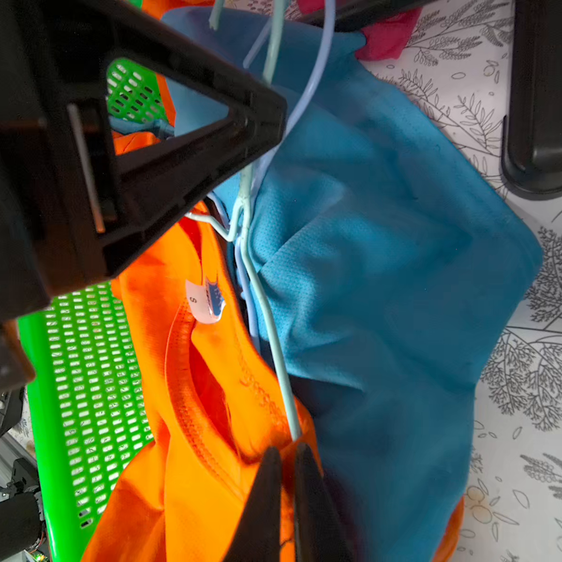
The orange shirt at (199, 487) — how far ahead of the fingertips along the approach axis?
It's 37 millimetres.

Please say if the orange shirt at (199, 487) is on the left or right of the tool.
Left, judging by the image.

